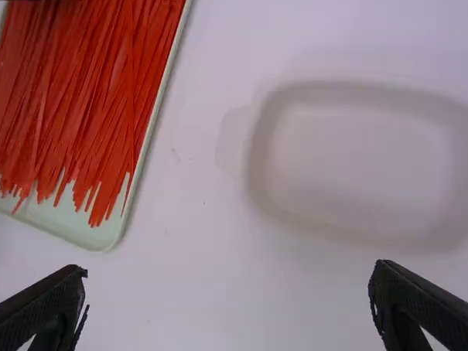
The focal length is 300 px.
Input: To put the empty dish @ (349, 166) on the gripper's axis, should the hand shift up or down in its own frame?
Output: down
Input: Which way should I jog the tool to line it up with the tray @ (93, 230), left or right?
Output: left
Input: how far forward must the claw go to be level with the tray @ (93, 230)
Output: approx. 20.5cm
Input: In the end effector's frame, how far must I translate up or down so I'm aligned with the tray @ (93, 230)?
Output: down by 13.8cm
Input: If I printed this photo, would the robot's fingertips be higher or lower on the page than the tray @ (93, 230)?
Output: lower
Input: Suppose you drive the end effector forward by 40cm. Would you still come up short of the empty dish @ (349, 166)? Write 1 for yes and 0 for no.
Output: 0
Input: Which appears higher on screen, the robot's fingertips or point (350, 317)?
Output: the robot's fingertips
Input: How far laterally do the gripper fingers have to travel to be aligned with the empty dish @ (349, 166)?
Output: right by 11.0cm
